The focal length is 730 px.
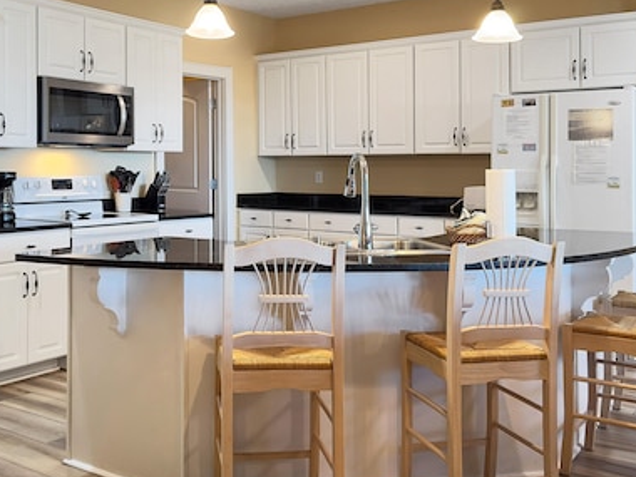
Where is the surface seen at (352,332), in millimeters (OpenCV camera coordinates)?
(125, 354, 2844)

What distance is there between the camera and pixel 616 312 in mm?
3617

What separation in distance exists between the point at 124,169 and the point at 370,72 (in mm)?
2219

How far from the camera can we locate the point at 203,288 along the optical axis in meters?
2.68

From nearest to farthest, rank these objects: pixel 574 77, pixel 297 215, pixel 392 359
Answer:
pixel 392 359
pixel 574 77
pixel 297 215

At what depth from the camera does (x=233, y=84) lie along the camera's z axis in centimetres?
636

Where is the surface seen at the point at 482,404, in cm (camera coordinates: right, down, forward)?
(64, 64, 301)

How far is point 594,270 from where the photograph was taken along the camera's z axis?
3.45 m

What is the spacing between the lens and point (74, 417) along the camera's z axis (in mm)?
3006

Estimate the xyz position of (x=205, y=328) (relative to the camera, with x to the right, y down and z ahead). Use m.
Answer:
(-0.42, 0.33, 2.70)

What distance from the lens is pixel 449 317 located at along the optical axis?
2.47 meters

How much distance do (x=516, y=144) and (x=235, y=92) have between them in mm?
2543

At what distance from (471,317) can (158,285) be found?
48.8 inches

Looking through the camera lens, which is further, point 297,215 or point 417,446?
point 297,215

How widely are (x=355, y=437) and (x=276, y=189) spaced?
14.3 feet

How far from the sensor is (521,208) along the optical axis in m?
5.06

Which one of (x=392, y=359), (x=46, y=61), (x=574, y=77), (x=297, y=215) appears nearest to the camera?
(x=392, y=359)

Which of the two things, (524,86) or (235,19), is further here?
(235,19)

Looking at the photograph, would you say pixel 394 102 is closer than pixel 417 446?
No

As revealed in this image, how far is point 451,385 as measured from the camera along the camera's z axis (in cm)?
249

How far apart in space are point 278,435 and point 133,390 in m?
0.58

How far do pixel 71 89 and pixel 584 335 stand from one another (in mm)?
3305

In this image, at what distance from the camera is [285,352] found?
247 centimetres
